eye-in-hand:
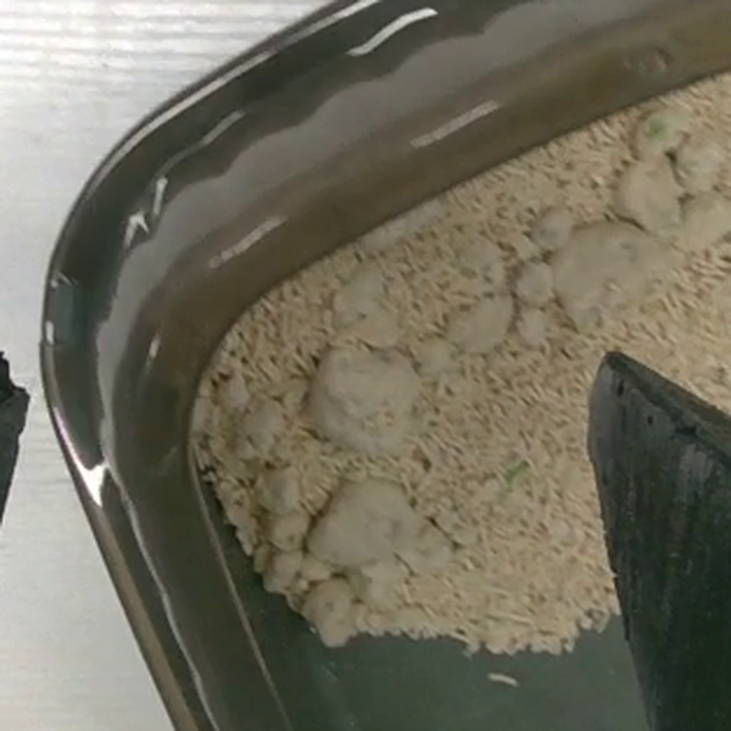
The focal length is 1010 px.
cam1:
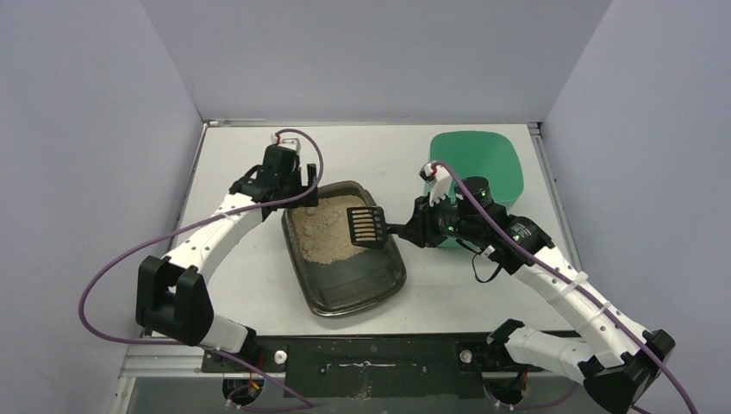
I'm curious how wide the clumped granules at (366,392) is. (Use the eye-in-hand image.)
1.1 in
